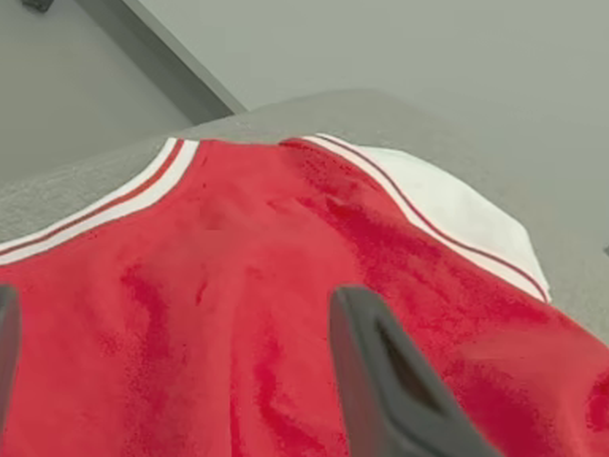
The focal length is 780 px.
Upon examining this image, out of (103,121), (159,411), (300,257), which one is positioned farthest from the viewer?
(103,121)

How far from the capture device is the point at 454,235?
0.35 m

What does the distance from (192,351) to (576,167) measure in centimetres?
65.3

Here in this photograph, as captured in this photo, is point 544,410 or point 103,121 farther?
point 103,121

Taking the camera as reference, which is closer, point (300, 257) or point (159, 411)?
point (159, 411)

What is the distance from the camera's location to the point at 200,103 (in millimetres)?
1018

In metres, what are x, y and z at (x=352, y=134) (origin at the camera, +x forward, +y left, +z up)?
(0.444, -0.025, 0.051)

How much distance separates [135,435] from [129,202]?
10.0 centimetres

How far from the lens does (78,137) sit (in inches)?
34.45

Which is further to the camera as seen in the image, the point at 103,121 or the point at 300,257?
the point at 103,121

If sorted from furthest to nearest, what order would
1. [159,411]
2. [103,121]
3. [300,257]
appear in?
1. [103,121]
2. [300,257]
3. [159,411]

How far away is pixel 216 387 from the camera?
0.21 meters

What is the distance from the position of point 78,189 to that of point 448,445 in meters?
0.23

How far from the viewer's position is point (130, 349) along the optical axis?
8.95 inches

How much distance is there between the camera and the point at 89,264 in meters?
0.25

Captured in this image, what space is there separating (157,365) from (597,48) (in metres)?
0.66

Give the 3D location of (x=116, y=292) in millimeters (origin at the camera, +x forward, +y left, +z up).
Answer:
(241, 59, -20)

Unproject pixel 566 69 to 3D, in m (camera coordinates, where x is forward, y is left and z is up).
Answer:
(0.783, -0.237, 0.146)

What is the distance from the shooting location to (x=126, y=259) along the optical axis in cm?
25.2

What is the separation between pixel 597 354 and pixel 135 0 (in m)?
0.88

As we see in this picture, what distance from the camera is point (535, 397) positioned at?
23.5 cm

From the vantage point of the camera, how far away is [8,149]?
79.4cm

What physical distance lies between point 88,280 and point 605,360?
0.16 m
